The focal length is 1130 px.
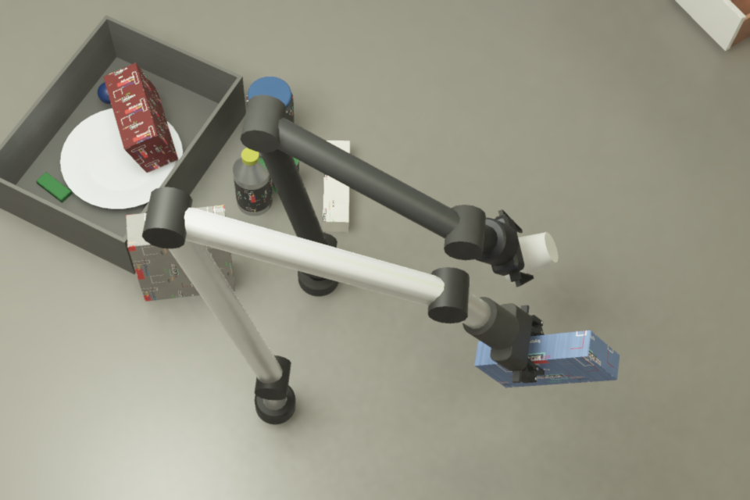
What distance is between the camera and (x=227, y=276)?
1.963 m

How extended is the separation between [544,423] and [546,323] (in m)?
0.188

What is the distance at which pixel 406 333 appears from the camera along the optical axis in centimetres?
199.3

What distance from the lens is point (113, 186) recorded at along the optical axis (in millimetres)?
2101

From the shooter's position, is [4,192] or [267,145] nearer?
[267,145]

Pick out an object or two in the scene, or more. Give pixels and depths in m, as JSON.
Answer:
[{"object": "block", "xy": [54, 187], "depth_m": 2.084}]

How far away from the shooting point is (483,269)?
2.060 m

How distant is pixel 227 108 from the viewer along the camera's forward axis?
2.096 meters

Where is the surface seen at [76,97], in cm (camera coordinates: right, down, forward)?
(-57.4, -29.4, 216.8)

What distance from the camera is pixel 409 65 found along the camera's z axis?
2.273m

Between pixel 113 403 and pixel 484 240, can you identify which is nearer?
pixel 484 240

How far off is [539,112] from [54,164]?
94.3 cm

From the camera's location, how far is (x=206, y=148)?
208.3 cm

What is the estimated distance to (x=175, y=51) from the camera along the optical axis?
2.121 meters

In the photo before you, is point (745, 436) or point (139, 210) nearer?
point (745, 436)

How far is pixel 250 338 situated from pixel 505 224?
429mm

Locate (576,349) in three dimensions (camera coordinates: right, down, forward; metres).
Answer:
(0.282, 0.139, 1.573)

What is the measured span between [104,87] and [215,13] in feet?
0.985
